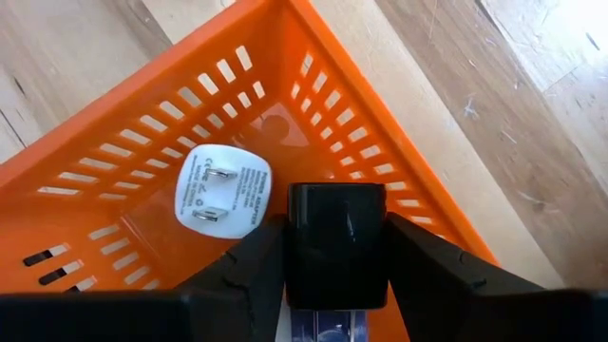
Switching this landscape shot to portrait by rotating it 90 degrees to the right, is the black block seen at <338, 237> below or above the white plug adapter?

below

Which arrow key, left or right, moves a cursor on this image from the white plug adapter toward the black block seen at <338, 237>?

right

